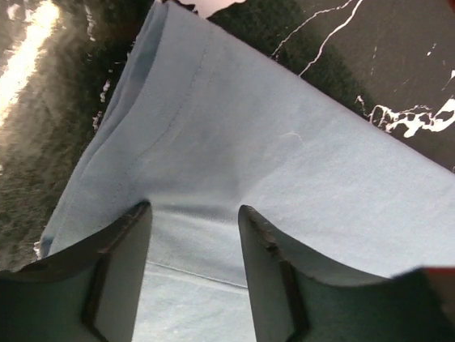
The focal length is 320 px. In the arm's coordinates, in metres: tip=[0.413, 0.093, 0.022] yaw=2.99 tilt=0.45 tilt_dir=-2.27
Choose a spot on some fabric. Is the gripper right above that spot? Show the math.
Fabric: at (210, 130)
Where the gripper would land: (191, 207)
Offset right in the picture ≈ 0.007 m
Offset up in the picture ≈ 0.041 m
Picture right, in the arm's axes = (cos(yaw), sin(yaw)) = (cos(2.99), sin(2.99)) = (-0.989, 0.151)
Picture up, in the arm's axes = (-sin(yaw), cos(yaw)) = (-0.151, -0.989)
Move = offset right * picture right + offset up * picture up = 0.007 * (-0.989, 0.151) + 0.041 * (-0.151, -0.989) = (-0.013, -0.039) m
Target = tip + move = (0.413, 0.093) + (-0.013, -0.039) = (0.400, 0.054) m
Distance to move = sqrt((-0.013)^2 + (-0.039)^2) = 0.041 m
Lined up (within 0.02 m)? 0.041 >= 0.02, so no
